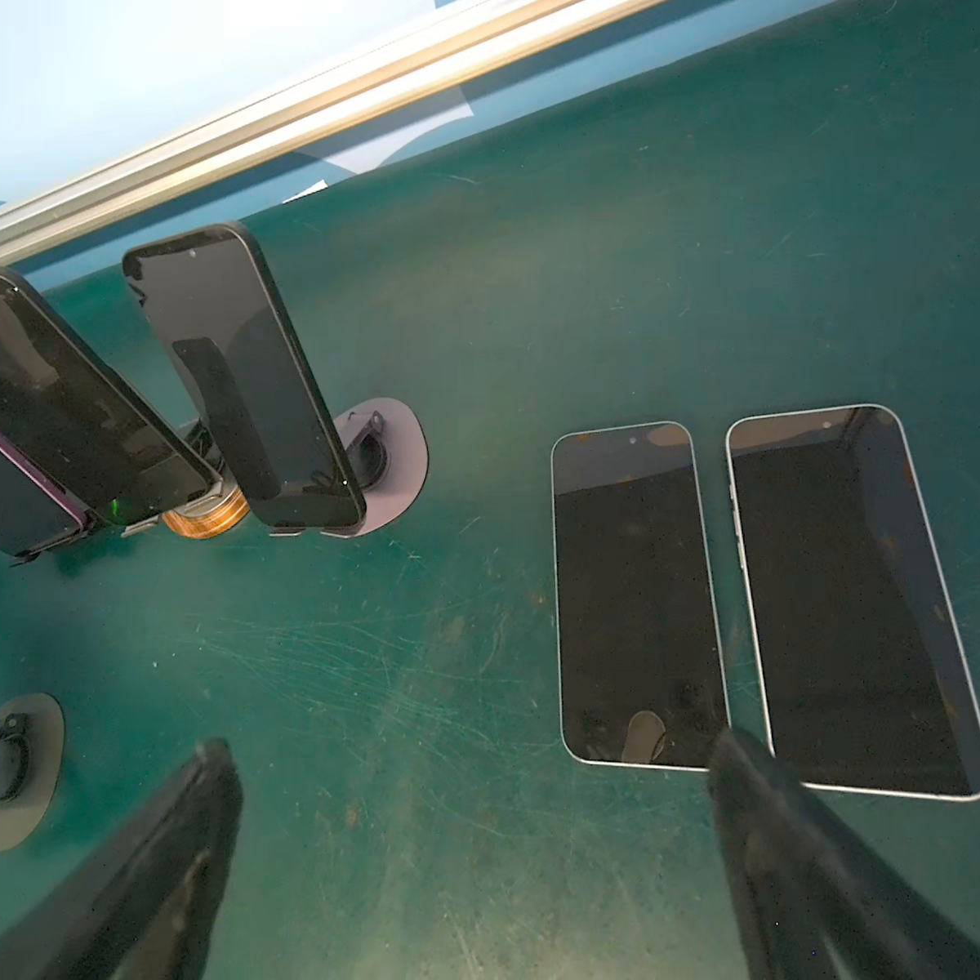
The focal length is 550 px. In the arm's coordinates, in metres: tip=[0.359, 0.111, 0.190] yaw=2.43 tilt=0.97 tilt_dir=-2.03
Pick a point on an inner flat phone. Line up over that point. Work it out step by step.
Inner flat phone: at (633, 594)
Spot straight below the gripper: (593, 750)
Offset right in the picture: about 0.025 m
Offset up in the picture: about 0.061 m
Picture right, in the arm's axes = (cos(yaw), sin(yaw)) = (cos(2.43), sin(2.43)) = (-0.757, 0.653)
Picture up, in the arm's axes = (-sin(yaw), cos(yaw)) = (-0.653, -0.757)
Move = offset right * picture right + offset up * picture up = 0.025 * (-0.757, 0.653) + 0.061 * (-0.653, -0.757) = (-0.059, -0.030) m
Goal = tip + move = (0.359, 0.111) + (-0.059, -0.030) = (0.300, 0.081) m
Length of the move = sqrt((-0.059)^2 + (-0.030)^2) = 0.066 m
Lined up before moving (within 0.02 m)? 0.066 >= 0.02, so no
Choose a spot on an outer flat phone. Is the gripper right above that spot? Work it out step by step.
Outer flat phone: at (854, 603)
Spot straight below the gripper: (593, 750)
Offset right in the picture: about 0.114 m
Offset up in the picture: about 0.051 m
Picture right, in the arm's axes = (cos(yaw), sin(yaw)) = (cos(2.43), sin(2.43)) = (-0.757, 0.653)
Picture up, in the arm's axes = (-sin(yaw), cos(yaw)) = (-0.653, -0.757)
Move = offset right * picture right + offset up * picture up = 0.114 * (-0.757, 0.653) + 0.051 * (-0.653, -0.757) = (-0.120, 0.036) m
Goal = tip + move = (0.359, 0.111) + (-0.120, 0.036) = (0.239, 0.147) m
Length of the move = sqrt((-0.120)^2 + 0.036^2) = 0.125 m
Lined up (within 0.02 m)? 0.125 >= 0.02, so no
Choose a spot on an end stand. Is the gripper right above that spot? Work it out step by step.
End stand: at (403, 457)
Spot straight below the gripper: (593, 750)
Offset right in the picture: about -0.099 m
Offset up in the picture: about 0.150 m
Picture right, in the arm's axes = (cos(yaw), sin(yaw)) = (cos(2.43), sin(2.43)) = (-0.757, 0.653)
Picture up, in the arm's axes = (-sin(yaw), cos(yaw)) = (-0.653, -0.757)
Move = offset right * picture right + offset up * picture up = -0.099 * (-0.757, 0.653) + 0.150 * (-0.653, -0.757) = (-0.023, -0.178) m
Goal = tip + move = (0.359, 0.111) + (-0.023, -0.178) = (0.336, -0.067) m
Length of the move = sqrt((-0.023)^2 + (-0.178)^2) = 0.179 m
Lined up (within 0.02 m)? 0.179 >= 0.02, so no
